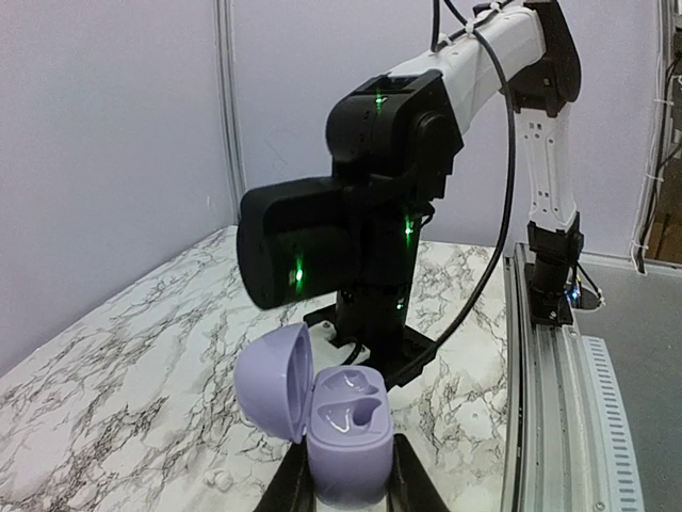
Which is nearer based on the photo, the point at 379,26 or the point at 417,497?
the point at 417,497

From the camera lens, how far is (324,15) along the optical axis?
0.69 meters

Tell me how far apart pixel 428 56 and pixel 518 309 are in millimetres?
415

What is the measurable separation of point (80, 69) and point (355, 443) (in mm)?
748

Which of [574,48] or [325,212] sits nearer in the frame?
[325,212]

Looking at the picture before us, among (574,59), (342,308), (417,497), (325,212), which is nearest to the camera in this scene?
(417,497)

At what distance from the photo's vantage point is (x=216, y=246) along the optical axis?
815mm

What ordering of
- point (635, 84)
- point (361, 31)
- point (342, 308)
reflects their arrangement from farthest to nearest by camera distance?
point (361, 31) → point (635, 84) → point (342, 308)

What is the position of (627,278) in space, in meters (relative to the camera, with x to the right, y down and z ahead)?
(0.562, 0.031, 0.574)

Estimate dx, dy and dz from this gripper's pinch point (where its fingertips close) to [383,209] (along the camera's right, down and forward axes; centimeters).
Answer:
(2.1, -8.6, 12.7)

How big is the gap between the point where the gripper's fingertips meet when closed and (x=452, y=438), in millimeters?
278

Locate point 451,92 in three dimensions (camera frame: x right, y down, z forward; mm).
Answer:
(69, -113, 214)

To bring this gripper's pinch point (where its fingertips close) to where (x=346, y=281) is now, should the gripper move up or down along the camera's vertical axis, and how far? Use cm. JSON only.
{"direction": "up", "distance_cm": 4.2}

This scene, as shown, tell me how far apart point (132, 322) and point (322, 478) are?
1.911 ft

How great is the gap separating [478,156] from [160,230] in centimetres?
71.8

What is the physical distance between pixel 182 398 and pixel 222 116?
2.450 feet

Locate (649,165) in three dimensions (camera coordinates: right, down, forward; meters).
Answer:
(0.630, -0.203, 0.549)

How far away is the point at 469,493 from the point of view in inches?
10.30

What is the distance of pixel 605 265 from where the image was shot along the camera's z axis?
2.065 feet

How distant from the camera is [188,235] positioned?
823 mm

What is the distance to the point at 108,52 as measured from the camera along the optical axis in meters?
0.52

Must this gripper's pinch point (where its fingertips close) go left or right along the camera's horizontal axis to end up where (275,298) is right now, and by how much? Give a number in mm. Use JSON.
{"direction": "left", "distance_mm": 40}

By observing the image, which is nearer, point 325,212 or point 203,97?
point 325,212

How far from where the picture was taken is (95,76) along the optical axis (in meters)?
0.51

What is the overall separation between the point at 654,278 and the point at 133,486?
921mm

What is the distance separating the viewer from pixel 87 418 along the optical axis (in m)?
0.34

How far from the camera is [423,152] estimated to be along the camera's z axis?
19.7 cm
